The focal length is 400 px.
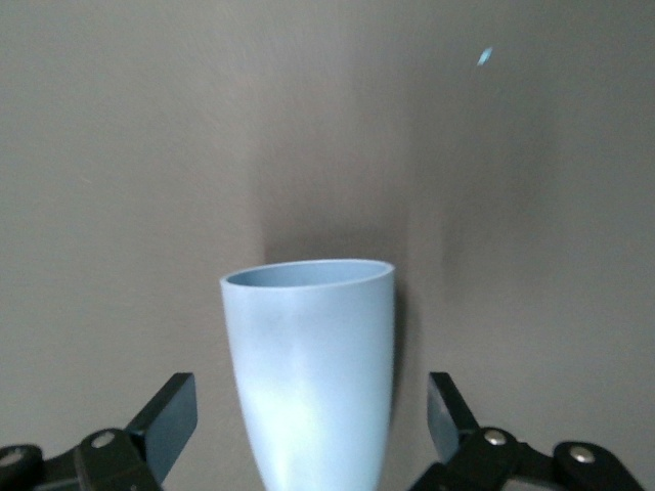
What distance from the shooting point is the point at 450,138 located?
0.717 feet

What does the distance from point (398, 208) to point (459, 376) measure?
0.099 metres

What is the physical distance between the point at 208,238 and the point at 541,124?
7.73 inches

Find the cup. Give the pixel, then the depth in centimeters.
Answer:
[308,327], 15.7 centimeters

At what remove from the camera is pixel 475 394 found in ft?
0.714

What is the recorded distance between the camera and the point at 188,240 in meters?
0.227

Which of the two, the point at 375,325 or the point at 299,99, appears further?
the point at 299,99

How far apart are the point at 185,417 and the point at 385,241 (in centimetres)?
13.1

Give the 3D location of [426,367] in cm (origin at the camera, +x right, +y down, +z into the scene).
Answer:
(5.3, 6.7, 21.9)

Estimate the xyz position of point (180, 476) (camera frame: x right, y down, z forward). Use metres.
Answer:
(-0.087, 0.133, 0.228)

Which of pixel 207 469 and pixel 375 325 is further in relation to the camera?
pixel 207 469

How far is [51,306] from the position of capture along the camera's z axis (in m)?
0.233

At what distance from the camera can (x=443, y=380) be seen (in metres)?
0.141

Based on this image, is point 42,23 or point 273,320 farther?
point 42,23

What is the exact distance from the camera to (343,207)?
22.2 centimetres

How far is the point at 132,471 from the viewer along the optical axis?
0.086 meters

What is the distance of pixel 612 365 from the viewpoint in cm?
21.3

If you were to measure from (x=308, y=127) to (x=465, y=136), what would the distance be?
0.286 ft
